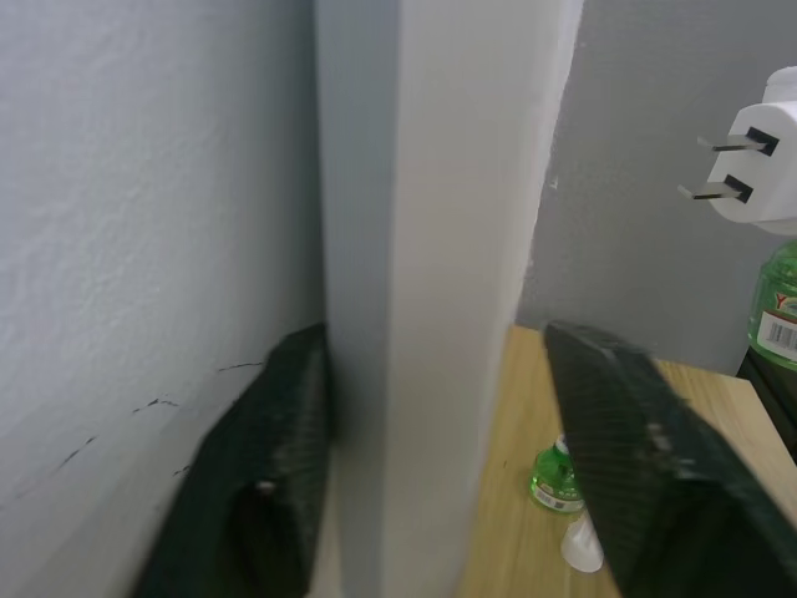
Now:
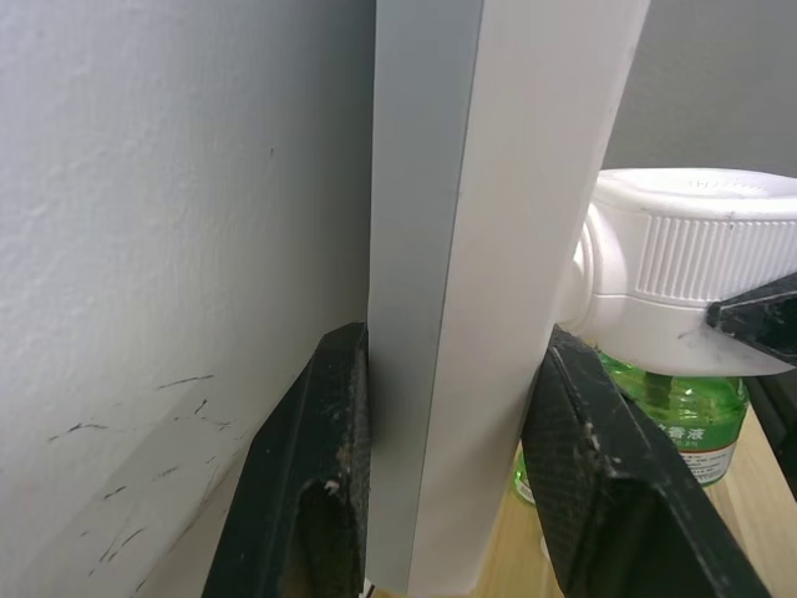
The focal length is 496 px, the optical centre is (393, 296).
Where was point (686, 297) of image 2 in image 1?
moved
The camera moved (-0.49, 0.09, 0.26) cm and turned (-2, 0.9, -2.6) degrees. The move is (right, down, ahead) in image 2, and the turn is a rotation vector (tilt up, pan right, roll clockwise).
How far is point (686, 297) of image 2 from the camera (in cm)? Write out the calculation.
Match in image 1: it moved, so can't triangulate
Depth ≈ 9.4 cm
